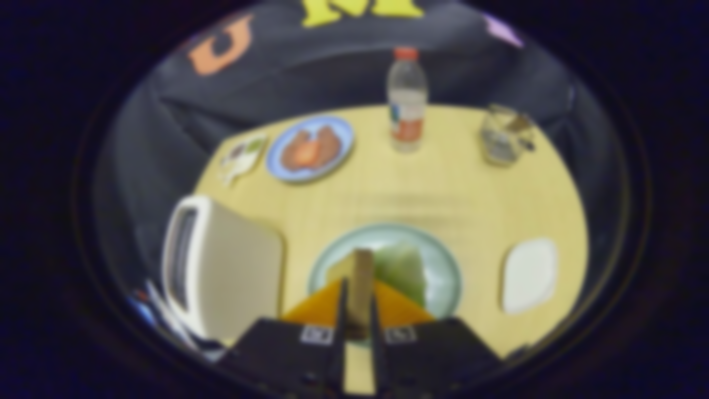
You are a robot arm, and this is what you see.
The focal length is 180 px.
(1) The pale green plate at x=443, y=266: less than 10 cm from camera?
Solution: No
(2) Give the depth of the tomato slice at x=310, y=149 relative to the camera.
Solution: 34.5 cm
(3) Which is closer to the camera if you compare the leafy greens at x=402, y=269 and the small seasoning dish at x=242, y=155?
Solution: The leafy greens
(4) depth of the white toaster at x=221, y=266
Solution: 13.7 cm
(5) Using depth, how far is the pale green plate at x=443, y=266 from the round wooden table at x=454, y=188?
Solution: 15.5 cm
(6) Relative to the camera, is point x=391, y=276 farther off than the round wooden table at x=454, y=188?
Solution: No
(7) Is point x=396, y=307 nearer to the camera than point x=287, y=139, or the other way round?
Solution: Point x=396, y=307
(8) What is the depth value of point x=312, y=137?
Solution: 39.7 cm
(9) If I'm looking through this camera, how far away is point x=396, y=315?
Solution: 8.0 cm
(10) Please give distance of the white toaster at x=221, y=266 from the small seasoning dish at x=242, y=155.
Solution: 39.8 cm
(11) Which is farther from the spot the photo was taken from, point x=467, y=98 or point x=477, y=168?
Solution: Point x=467, y=98
